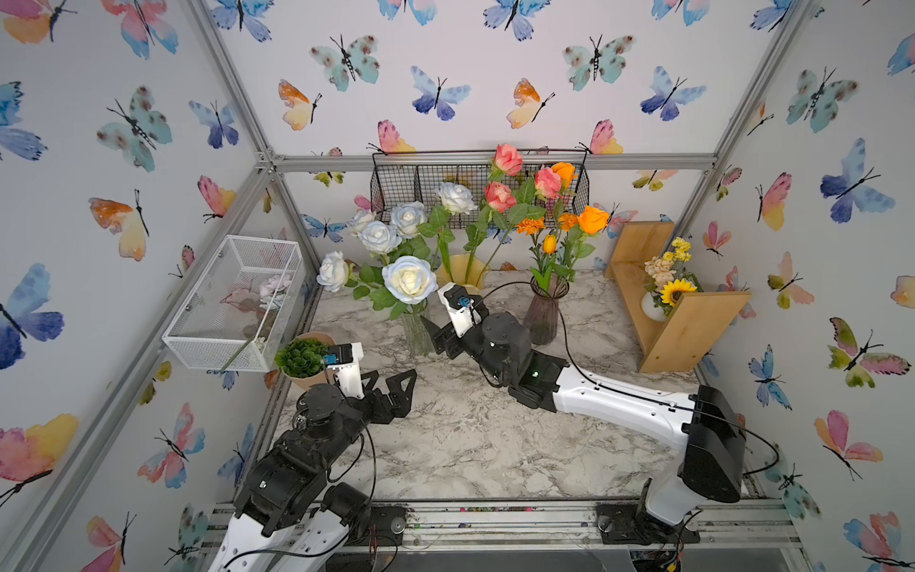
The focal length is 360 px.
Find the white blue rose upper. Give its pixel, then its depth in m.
(334, 273), 0.718 m
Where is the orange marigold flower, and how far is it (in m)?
(529, 227), 0.848 m
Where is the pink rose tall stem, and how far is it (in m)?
(508, 158), 0.810 m
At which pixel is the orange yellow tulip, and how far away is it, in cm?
(551, 244), 86.1 cm
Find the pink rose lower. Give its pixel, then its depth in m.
(547, 180), 0.781 m
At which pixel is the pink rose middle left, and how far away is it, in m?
(500, 196), 0.816 m
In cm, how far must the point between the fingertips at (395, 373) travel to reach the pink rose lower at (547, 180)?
51.5
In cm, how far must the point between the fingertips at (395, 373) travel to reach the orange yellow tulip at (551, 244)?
47.0
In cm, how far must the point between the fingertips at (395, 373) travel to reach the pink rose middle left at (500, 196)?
45.1
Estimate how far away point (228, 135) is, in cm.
83.3
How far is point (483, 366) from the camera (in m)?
0.608
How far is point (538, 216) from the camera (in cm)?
84.1
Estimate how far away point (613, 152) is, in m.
0.960
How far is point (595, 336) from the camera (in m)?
1.070
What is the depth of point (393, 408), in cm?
59.5
